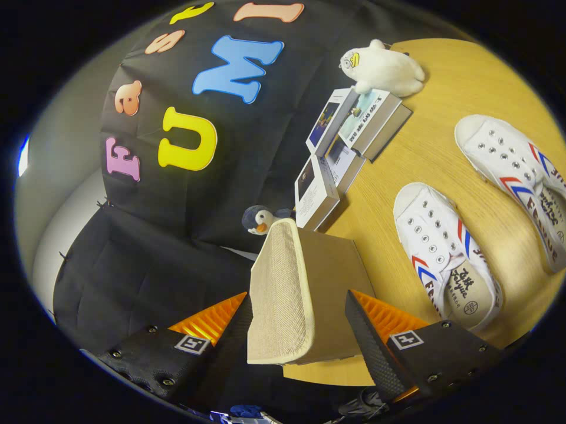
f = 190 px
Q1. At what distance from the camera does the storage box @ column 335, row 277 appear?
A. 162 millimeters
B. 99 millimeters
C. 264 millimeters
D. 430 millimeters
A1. C

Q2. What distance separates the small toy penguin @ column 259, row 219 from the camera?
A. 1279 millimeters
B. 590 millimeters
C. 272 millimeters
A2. B

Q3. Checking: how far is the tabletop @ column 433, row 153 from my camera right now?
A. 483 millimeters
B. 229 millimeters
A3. B

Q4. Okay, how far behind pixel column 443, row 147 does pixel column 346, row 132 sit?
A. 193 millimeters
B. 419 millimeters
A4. A

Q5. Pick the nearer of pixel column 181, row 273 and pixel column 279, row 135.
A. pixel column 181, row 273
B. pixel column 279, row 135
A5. B

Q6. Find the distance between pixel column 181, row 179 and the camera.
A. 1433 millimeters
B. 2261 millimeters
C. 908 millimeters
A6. C

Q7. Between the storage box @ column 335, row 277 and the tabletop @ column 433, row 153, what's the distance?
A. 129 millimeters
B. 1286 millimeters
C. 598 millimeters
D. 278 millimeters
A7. D

